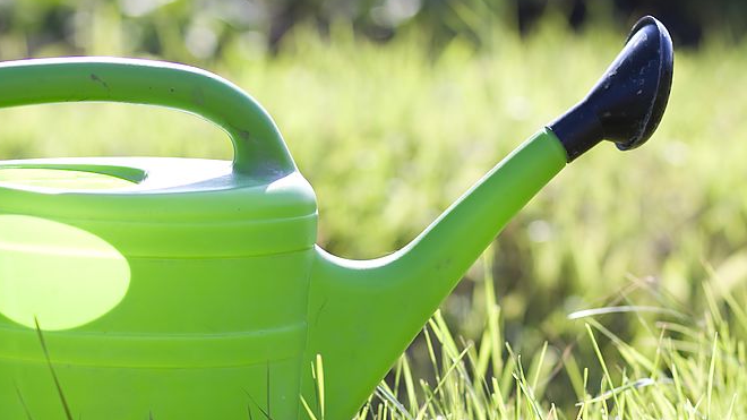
### What's the camera depth reading for the watering can spout? Round it.
138 centimetres

### What's the length of the vector from the watering can spout located at (457, 238) to the watering can side handle located at (3, 92)? Round it.
33 centimetres

### What's the biggest dimension of the black spout nozzle? Round it.
11 centimetres

